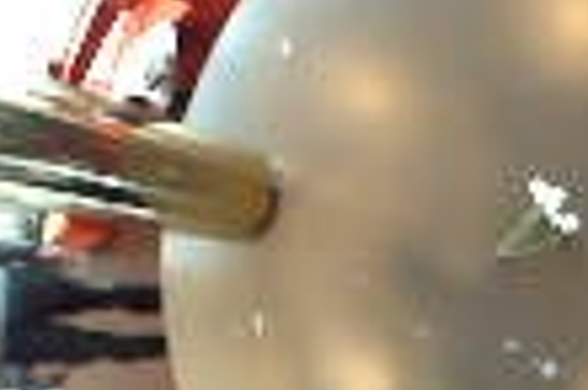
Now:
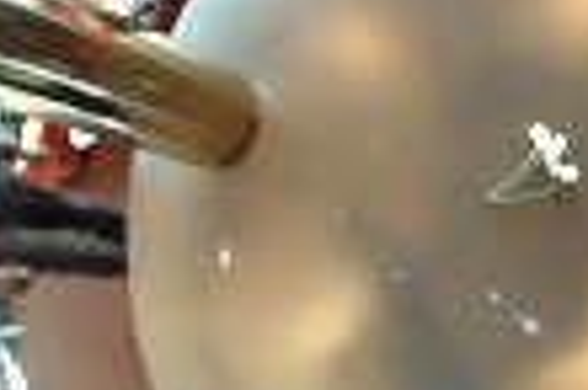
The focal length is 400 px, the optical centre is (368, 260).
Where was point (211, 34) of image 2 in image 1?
[222, 117]
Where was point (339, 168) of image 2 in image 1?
[359, 230]
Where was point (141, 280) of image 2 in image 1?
[181, 353]
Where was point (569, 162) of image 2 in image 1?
[569, 212]
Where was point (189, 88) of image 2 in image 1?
[208, 169]
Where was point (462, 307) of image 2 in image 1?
[485, 354]
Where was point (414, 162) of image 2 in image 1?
[428, 219]
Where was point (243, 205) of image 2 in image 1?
[272, 273]
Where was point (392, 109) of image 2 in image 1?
[403, 170]
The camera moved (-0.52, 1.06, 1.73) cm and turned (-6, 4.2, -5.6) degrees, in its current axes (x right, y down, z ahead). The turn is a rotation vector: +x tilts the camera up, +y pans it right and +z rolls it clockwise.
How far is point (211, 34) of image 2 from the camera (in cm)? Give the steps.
Same point in image 1: (222, 117)
Lens distortion: too large to triangulate
Depth by eye ≈ 43.2 cm
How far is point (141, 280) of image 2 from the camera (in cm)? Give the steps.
Same point in image 1: (181, 353)
Lens distortion: too large to triangulate
Depth by eye ≈ 46.4 cm
